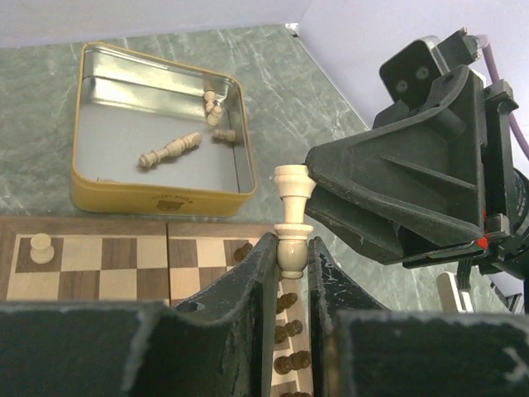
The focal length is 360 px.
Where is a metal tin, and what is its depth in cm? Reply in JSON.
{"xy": [141, 91], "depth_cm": 45.4}
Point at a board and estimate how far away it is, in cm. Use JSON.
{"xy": [124, 260], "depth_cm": 33.0}
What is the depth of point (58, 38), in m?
0.426
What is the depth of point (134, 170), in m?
0.402
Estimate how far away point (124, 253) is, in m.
0.333
